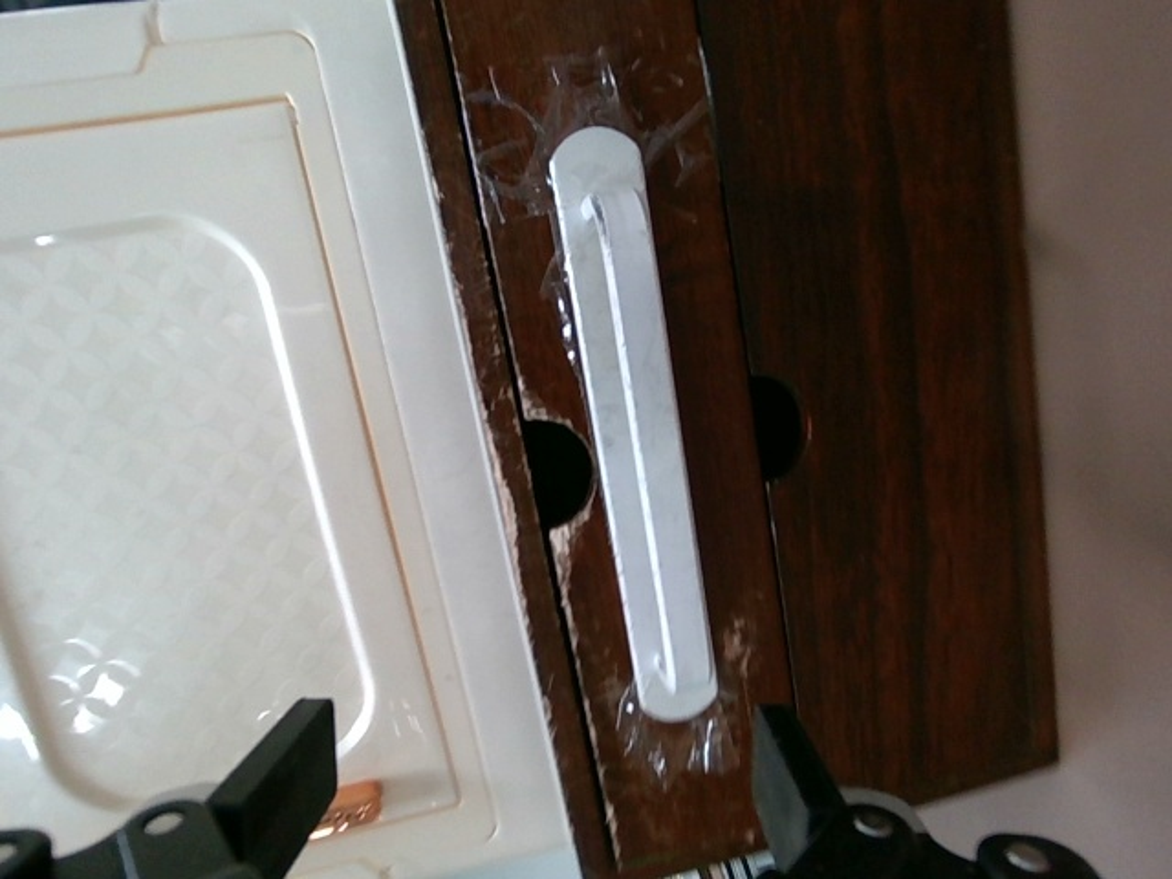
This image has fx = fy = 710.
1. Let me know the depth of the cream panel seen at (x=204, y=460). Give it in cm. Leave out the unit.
25.0
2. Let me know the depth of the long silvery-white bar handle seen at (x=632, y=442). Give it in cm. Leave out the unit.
24.1
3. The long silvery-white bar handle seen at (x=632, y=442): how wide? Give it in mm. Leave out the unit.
30
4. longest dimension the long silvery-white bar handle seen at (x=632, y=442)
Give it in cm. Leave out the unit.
21.6
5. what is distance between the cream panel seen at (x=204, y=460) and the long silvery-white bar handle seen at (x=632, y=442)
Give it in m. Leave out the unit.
0.151
